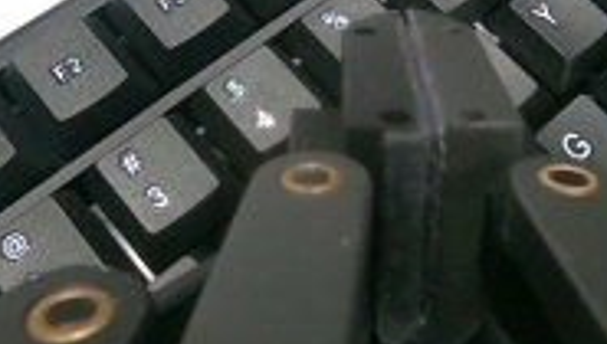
Looking through the camera, the point at (31, 1) is about 13.5 cm away.
Looking through the camera, the point at (182, 122) is about 10.7 cm away.
Looking through the camera, the point at (546, 312) is about 6.8 cm away.
Looking through the camera, the point at (447, 132) is about 7.8 cm away.
Looking through the camera, the point at (198, 185) is about 10.1 cm away.
Looking through the camera, the point at (588, 119) is about 10.6 cm away.
